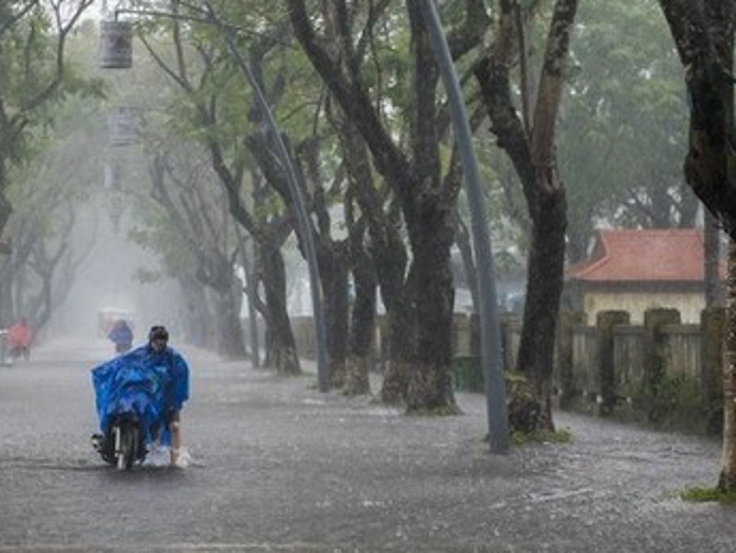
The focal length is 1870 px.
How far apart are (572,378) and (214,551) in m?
20.2

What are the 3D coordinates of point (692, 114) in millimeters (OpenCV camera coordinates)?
(1871, -937, 10906)

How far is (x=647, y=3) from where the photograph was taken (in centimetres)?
5346

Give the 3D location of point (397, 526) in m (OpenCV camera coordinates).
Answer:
(0.21, 1.72, 12.92)

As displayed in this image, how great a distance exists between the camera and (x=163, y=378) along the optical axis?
1774 centimetres

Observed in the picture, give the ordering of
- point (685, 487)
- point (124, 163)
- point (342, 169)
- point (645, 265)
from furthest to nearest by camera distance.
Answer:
1. point (124, 163)
2. point (645, 265)
3. point (342, 169)
4. point (685, 487)

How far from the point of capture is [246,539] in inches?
473

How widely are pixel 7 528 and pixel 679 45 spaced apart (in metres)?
5.45

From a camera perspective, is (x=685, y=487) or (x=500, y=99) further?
(x=500, y=99)

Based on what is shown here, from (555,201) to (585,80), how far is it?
106 feet

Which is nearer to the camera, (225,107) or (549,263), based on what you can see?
(549,263)

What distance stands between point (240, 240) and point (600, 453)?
38.2 metres

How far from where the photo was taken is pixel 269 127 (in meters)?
36.2

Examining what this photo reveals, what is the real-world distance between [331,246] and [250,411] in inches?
363

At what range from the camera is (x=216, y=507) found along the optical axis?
14.1m

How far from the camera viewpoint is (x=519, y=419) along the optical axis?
72.4 feet

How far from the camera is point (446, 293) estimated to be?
2789 centimetres

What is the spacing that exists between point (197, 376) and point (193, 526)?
3882cm

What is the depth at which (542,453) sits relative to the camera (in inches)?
803

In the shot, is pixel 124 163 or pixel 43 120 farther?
pixel 124 163

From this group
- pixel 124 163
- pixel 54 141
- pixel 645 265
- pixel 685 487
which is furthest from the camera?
pixel 124 163

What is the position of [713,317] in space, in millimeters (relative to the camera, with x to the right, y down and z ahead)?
(4239, 498, 23210)

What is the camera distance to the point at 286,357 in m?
49.4
